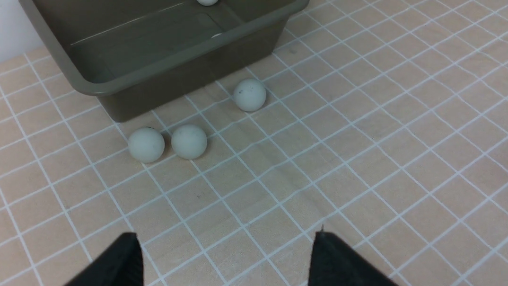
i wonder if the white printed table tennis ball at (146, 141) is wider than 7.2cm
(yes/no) no
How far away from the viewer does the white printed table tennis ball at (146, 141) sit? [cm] 45.6
